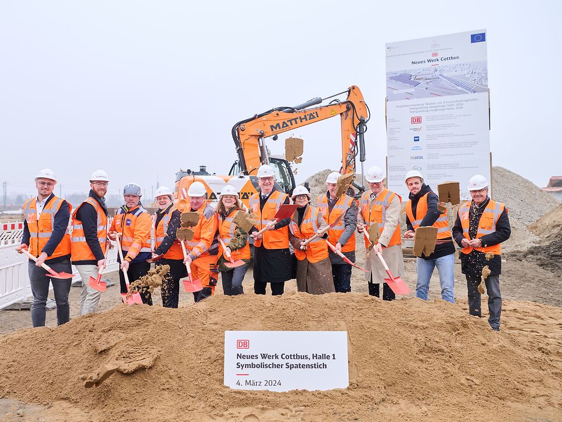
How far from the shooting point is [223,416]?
2721mm

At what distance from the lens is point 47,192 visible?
13.8 feet

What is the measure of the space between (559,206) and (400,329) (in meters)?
15.3

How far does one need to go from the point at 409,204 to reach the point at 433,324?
5.65ft

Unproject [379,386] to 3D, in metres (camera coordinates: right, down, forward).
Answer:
(0.75, 1.33, 2.99)

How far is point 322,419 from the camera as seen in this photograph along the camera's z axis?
2.70 m

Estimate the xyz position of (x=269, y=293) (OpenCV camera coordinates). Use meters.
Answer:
(-0.19, 1.38, 6.58)

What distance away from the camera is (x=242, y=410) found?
2.78m

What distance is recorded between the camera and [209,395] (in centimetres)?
290

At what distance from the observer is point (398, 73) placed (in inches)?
364

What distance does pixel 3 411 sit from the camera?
2.91 metres

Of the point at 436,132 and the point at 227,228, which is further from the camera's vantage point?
the point at 436,132

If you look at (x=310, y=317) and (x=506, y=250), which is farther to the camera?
(x=506, y=250)

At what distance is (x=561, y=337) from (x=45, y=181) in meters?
6.15

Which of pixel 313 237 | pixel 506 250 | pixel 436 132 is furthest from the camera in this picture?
pixel 506 250

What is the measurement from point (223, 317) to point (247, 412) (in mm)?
908

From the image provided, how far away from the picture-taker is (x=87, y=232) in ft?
13.7

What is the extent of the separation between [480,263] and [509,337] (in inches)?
30.9

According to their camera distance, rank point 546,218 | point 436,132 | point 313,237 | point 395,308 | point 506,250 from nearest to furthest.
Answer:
point 395,308
point 313,237
point 436,132
point 506,250
point 546,218

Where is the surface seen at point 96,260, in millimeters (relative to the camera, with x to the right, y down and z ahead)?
(-2010, 535, 4281)

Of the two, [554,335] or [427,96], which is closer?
[554,335]

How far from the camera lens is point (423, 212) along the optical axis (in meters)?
4.61

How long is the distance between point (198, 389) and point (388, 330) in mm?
1622
